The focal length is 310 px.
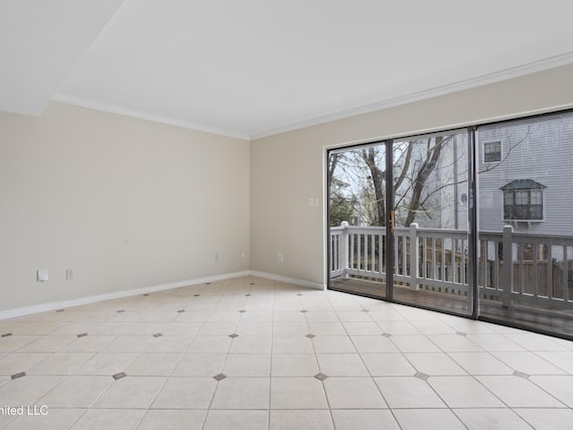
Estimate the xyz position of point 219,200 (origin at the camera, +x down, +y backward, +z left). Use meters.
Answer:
(-0.25, -5.28, 1.17)

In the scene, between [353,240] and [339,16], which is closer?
[339,16]

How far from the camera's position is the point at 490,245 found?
3325 mm

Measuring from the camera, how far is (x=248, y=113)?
4449 mm

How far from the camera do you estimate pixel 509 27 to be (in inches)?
95.0

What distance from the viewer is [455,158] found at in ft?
11.7

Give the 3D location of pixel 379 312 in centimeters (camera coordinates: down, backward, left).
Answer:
(116, -366, -110)

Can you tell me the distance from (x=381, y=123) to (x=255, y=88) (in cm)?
170

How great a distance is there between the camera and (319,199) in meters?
4.70

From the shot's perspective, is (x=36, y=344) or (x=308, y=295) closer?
(x=36, y=344)

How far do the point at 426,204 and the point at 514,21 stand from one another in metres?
1.98

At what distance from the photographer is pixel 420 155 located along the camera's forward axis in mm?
3848

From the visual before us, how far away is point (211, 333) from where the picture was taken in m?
2.98

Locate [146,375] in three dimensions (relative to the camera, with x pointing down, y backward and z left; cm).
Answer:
(117, -222, 103)

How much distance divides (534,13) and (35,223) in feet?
16.9

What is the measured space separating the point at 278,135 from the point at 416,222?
8.77 ft

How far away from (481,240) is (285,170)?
2.96 metres

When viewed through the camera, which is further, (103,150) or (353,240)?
(353,240)

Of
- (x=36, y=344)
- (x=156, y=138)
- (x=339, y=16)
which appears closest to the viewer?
(x=339, y=16)

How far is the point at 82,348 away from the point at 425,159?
4129 mm

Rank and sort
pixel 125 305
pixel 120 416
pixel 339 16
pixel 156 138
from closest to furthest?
pixel 120 416 < pixel 339 16 < pixel 125 305 < pixel 156 138

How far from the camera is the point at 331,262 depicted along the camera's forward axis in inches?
197

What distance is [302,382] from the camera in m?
2.14
